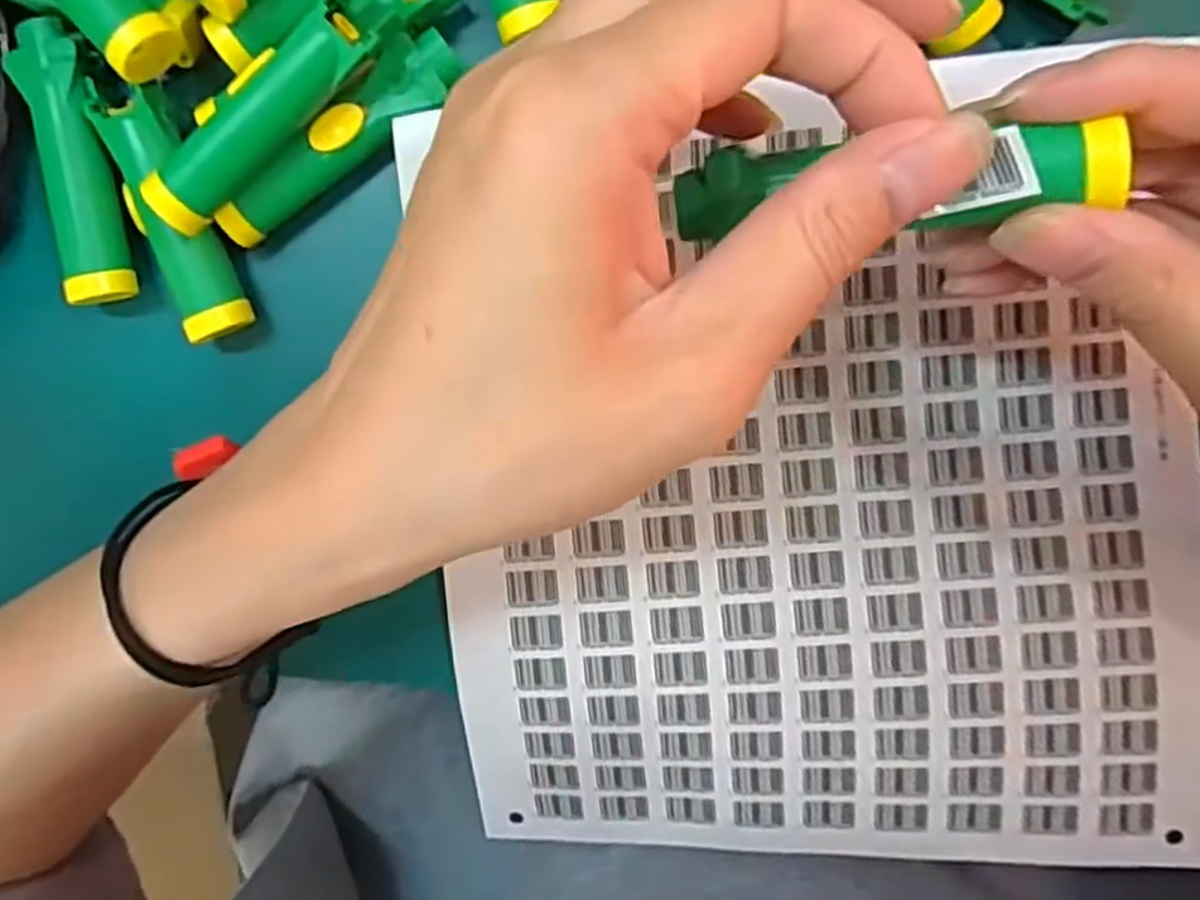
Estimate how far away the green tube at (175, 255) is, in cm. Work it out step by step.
Opposite edges: (126, 95), (234, 336)
Real size ≈ 7.5 cm
Size in pixels = √((234 - 126)² + (336 - 95)²) = 264 px
Focal length ≈ 890 px
Distance = focal length · real size / size in pixels = 890 · 7.5 / 264 = 25.3 cm
